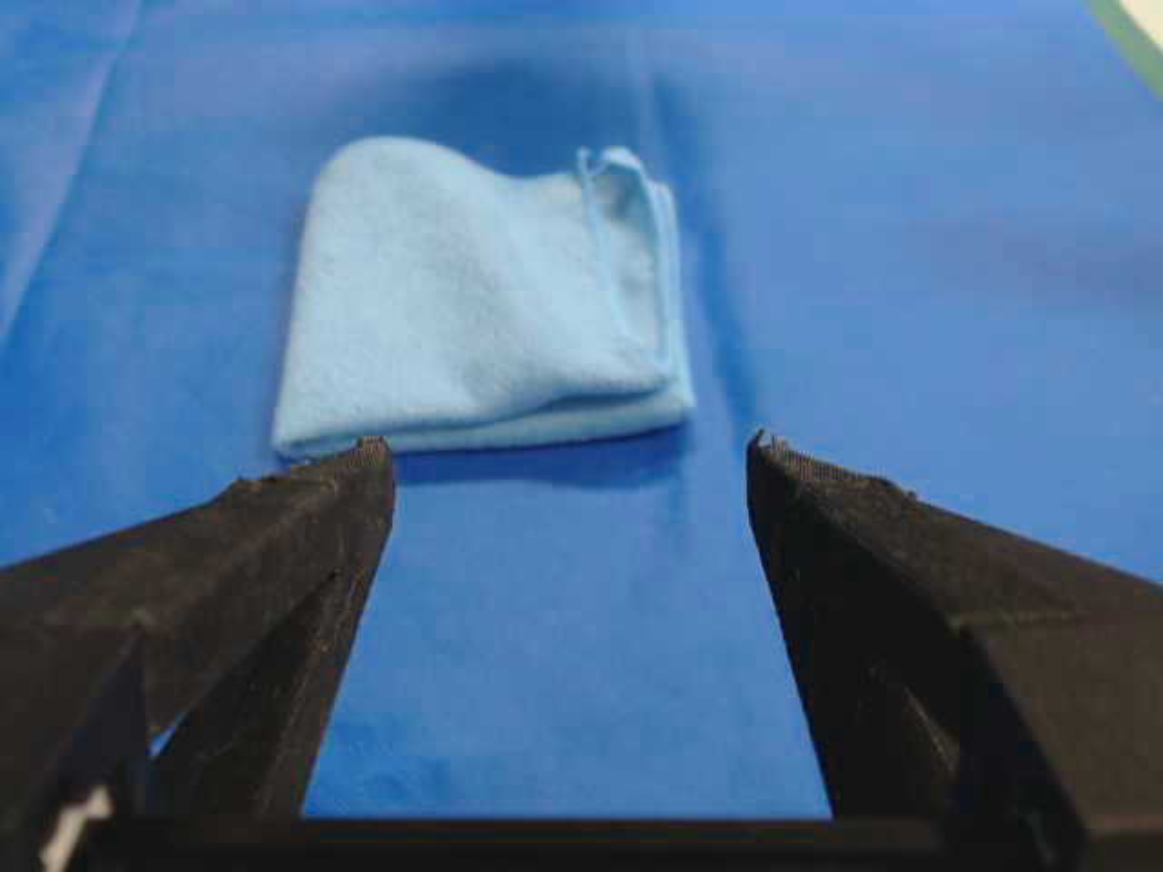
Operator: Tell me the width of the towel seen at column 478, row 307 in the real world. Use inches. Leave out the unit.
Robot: 5.9
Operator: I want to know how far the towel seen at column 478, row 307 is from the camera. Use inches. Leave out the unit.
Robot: 16.9
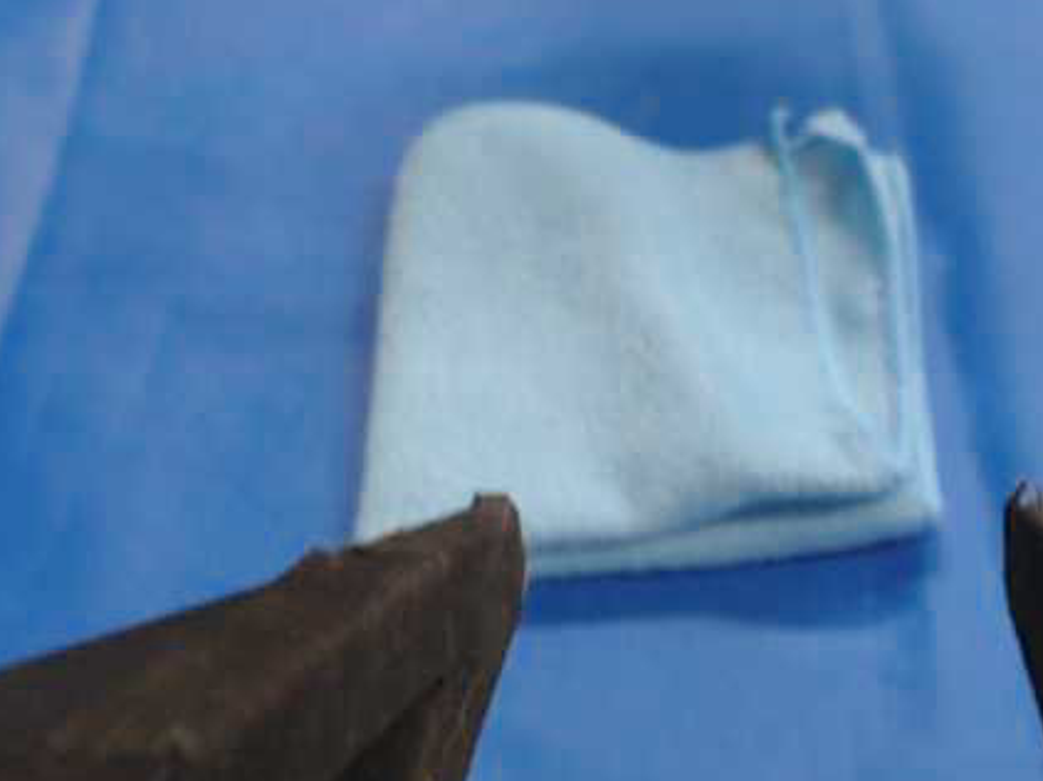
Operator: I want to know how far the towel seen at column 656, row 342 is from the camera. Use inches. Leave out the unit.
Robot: 16.3
